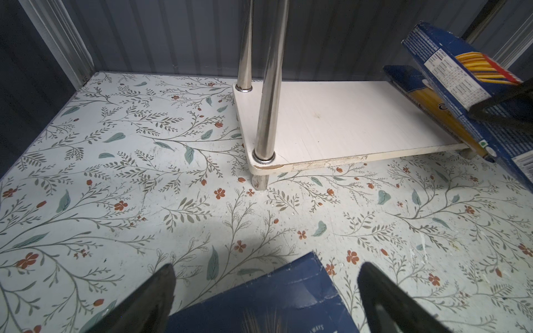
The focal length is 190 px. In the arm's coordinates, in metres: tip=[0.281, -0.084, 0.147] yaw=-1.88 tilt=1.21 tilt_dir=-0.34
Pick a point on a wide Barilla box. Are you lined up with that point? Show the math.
Wide Barilla box: pixel (465, 77)
Where the gripper would land if lowered vertically: (256, 300)
Gap right in the image ≈ 0.279 m
Gap up in the image ≈ 0.235 m
Image right, in the arm's axes = (cos(yaw), sin(yaw)) = (cos(-1.88), sin(-1.88)) = (-0.304, -0.953)
Image up, in the arm's axes = (-sin(yaw), cos(yaw)) = (0.953, -0.304)
Move = gap right × image right + gap up × image up = 0.279 × (-0.304, -0.953) + 0.235 × (0.953, -0.304) = (0.139, -0.337) m
New position = tip + move = (0.281, -0.084) + (0.139, -0.337) = (0.420, -0.421) m
Distance to move = √(0.139² + (-0.337)²) = 0.365 m
Lined up (within 0.02 m)? 0.365 ≥ 0.02, so no
